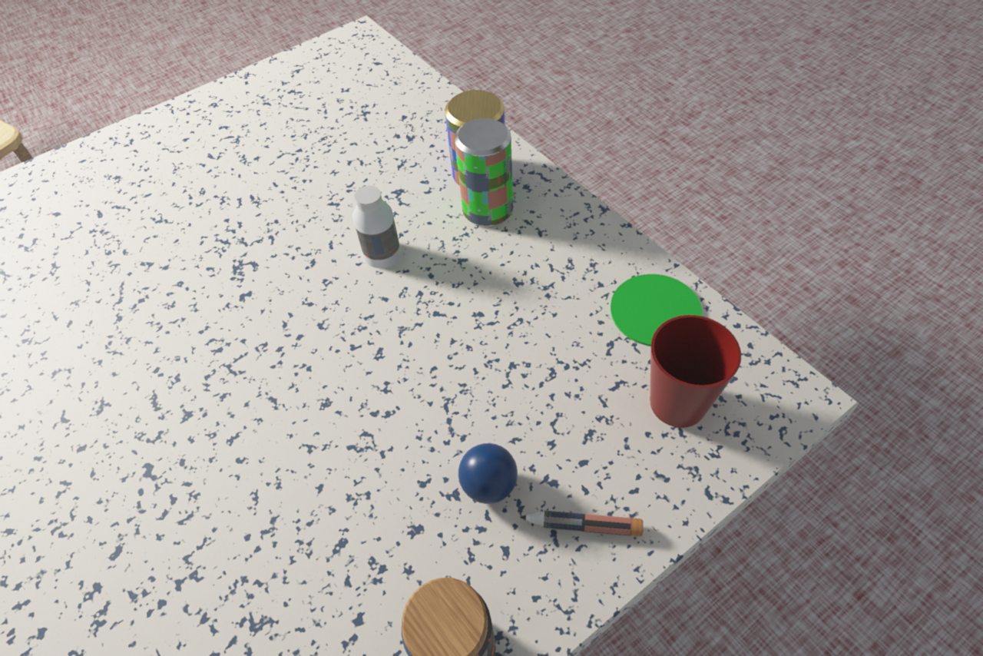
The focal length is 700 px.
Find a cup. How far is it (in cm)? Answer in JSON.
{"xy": [692, 362], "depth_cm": 72.3}
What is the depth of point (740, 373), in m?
0.753
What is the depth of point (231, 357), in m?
0.796
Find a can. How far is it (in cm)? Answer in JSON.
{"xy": [484, 171], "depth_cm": 82.1}
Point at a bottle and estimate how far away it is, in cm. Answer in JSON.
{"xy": [375, 228], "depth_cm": 81.0}
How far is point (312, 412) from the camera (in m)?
0.749
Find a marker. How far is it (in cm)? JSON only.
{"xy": [587, 522], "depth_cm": 64.9}
